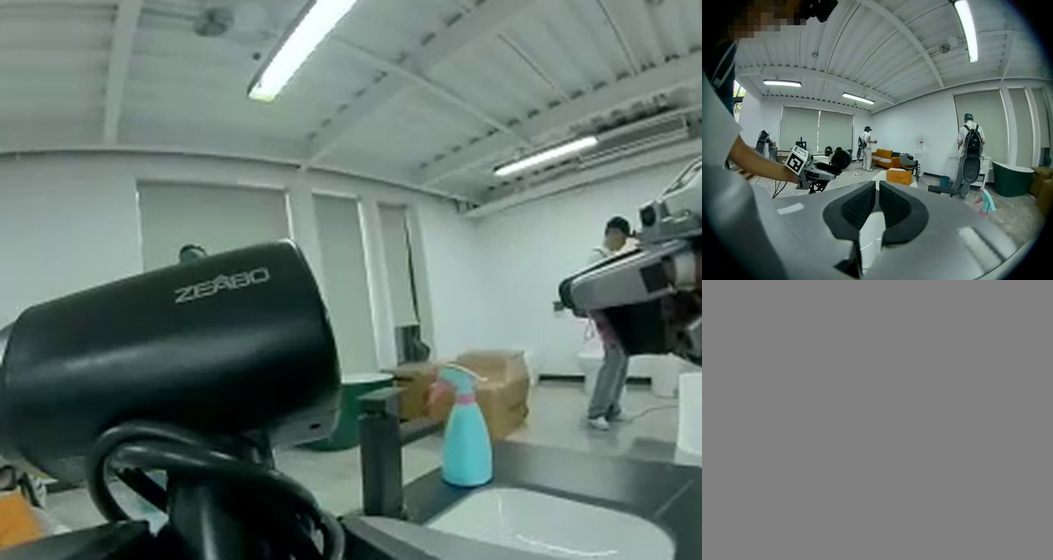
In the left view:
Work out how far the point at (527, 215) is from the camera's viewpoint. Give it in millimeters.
Approximately 5226 mm.
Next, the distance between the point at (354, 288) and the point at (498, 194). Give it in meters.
~2.862 m
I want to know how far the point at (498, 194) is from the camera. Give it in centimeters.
That's 538.9 cm.
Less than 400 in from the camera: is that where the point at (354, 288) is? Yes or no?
Yes
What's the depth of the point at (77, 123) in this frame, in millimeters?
2187 mm or so.
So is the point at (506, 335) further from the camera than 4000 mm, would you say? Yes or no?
Yes
